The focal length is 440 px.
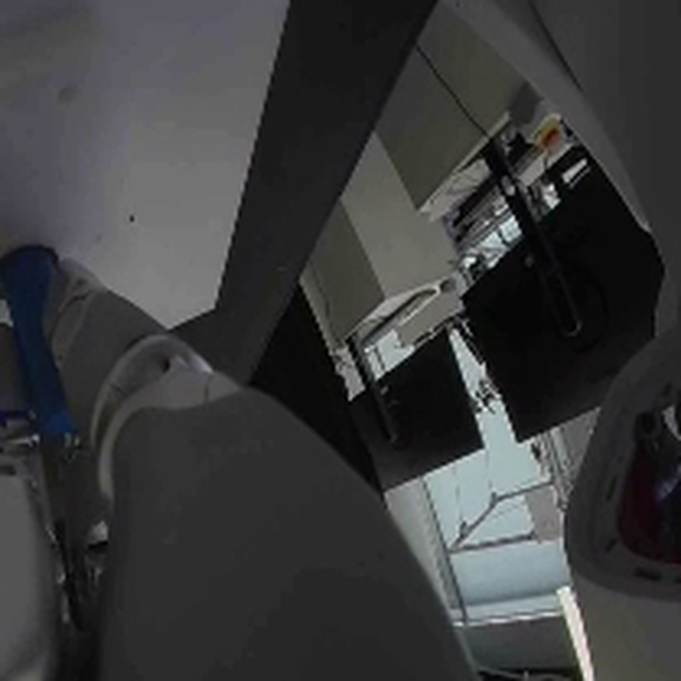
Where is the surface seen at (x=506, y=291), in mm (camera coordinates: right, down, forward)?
(418, -108, 1124)

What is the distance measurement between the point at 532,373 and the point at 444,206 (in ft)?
1.25

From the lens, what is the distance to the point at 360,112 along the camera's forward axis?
0.18 metres

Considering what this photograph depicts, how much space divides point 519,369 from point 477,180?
0.37 m

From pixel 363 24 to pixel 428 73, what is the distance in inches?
37.17

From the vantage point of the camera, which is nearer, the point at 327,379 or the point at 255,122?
the point at 255,122

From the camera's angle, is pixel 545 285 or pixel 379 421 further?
pixel 379 421

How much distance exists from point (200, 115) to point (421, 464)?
157.7cm

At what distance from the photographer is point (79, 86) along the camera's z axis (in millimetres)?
84

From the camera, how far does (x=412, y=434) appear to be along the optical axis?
5.345 ft

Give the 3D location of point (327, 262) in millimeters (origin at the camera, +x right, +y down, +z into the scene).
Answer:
(-39, -215, 1562)

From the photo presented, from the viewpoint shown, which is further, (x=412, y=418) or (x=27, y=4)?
(x=412, y=418)

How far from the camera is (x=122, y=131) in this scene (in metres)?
0.10

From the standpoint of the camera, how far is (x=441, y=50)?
0.93 metres

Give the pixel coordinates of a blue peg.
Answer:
(24, 333)

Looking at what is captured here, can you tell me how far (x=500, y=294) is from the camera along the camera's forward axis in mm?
1139

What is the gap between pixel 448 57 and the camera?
927 millimetres

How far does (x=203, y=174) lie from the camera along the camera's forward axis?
144 millimetres
